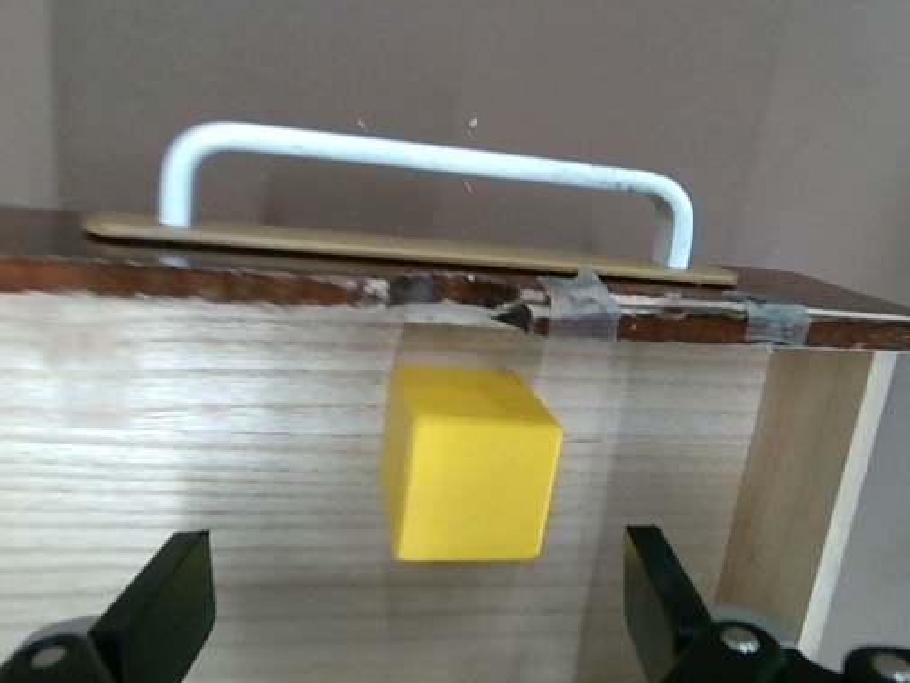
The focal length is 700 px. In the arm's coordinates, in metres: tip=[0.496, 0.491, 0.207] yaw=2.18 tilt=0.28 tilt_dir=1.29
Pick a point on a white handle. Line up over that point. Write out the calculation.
White handle: pixel (203, 140)
Spot straight below the gripper: (401, 442)
Gap right in the picture ~ -0.049 m
Gap up in the picture ~ 0.085 m
Picture right, in the arm's axes = (cos(yaw), sin(yaw)) = (cos(2.18), sin(2.18)) = (-0.572, 0.820)
Picture up, in the arm's axes = (-sin(yaw), cos(yaw)) = (-0.820, -0.572)
Move = gap right * picture right + gap up * picture up = -0.049 * (-0.572, 0.820) + 0.085 * (-0.820, -0.572) = (-0.042, -0.089) m
New position = tip + move = (0.496, 0.491) + (-0.042, -0.089) = (0.454, 0.402) m
Distance to move = sqrt((-0.042)**2 + (-0.089)**2) = 0.098 m
Lined up to begin with (within 0.02 m)? 0.098 >= 0.02, so no
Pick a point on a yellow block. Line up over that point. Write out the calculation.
Yellow block: pixel (472, 441)
Spot straight below the gripper: (401, 442)
Gap right in the picture ~ 0.020 m
Gap up in the picture ~ 0.002 m
Picture right, in the arm's axes = (cos(yaw), sin(yaw)) = (cos(2.18), sin(2.18)) = (-0.572, 0.820)
Picture up, in the arm's axes = (-sin(yaw), cos(yaw)) = (-0.820, -0.572)
Move = gap right * picture right + gap up * picture up = 0.020 * (-0.572, 0.820) + 0.002 * (-0.820, -0.572) = (-0.013, 0.015) m
New position = tip + move = (0.496, 0.491) + (-0.013, 0.015) = (0.483, 0.506) m
Distance to move = sqrt((-0.013)**2 + 0.015**2) = 0.01985 m
Lined up to begin with (within 0.02 m)? 0.01985 < 0.02, so yes
